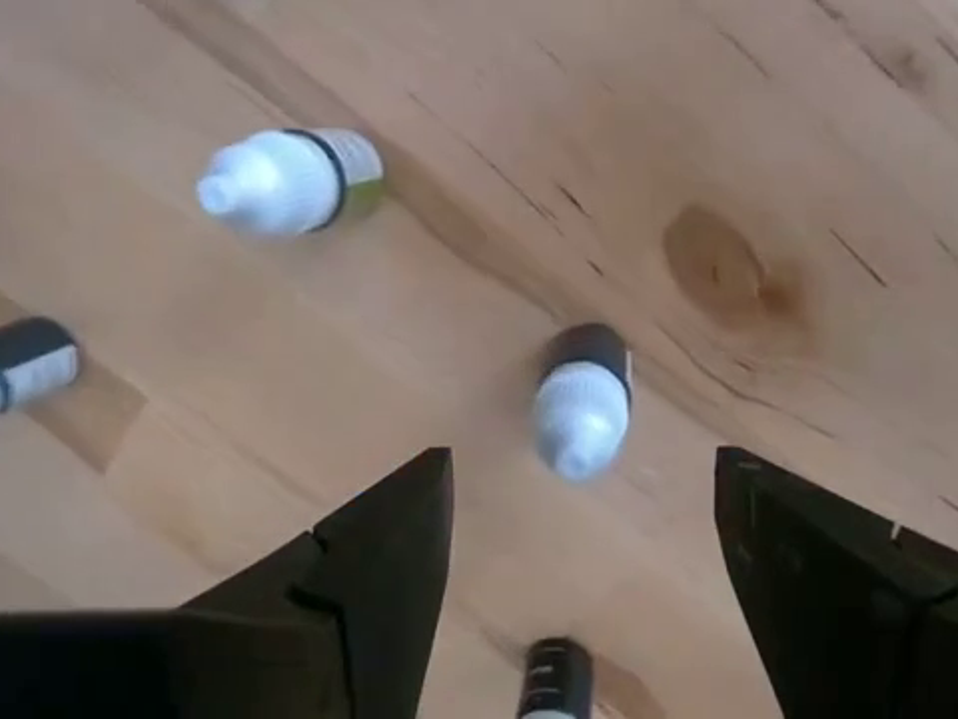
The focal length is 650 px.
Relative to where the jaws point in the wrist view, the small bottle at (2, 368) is 0.003 meters up.
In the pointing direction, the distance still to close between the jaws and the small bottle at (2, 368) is 0.040 meters.
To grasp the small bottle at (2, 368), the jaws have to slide left.
